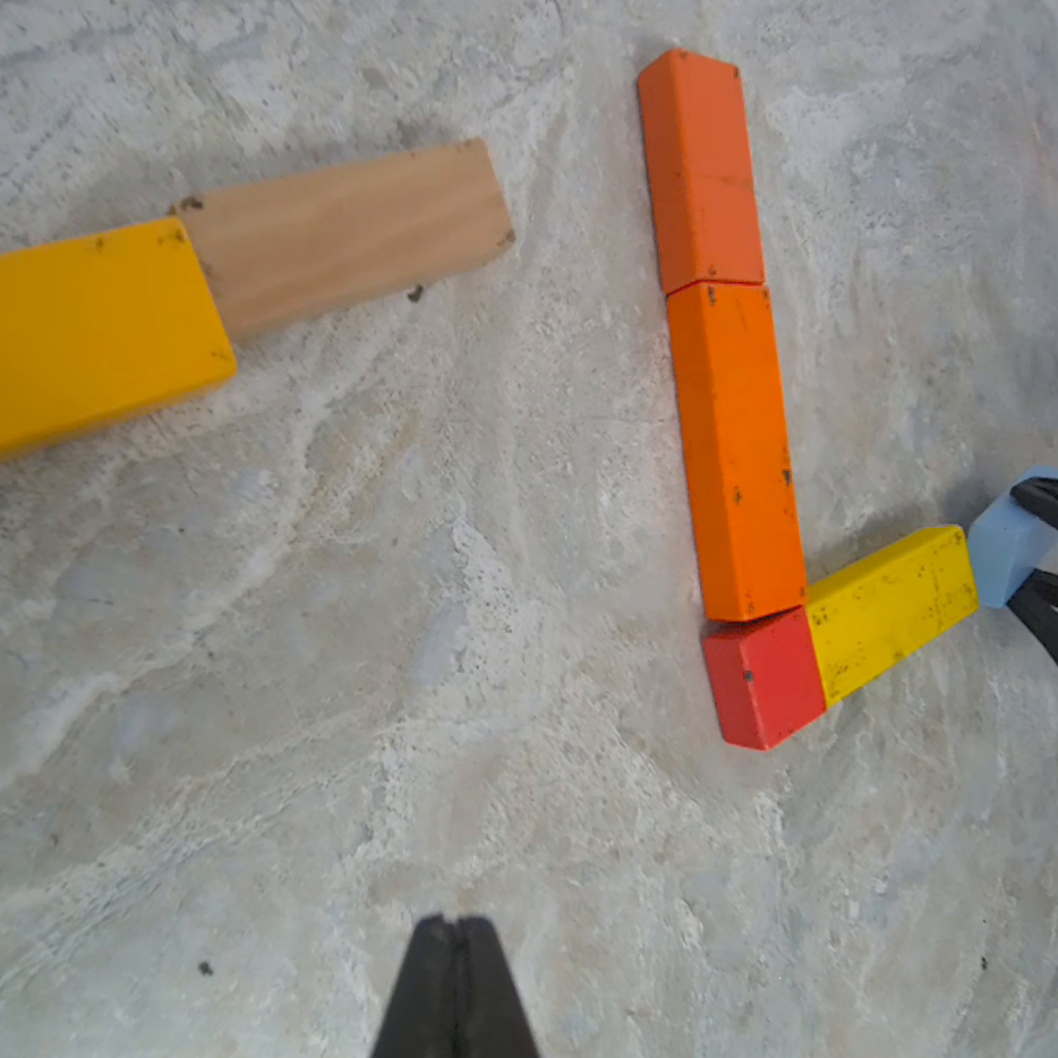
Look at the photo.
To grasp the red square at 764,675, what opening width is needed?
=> It's about 3.2 centimetres across.
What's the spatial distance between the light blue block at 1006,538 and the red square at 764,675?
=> Close to 13.6 centimetres.
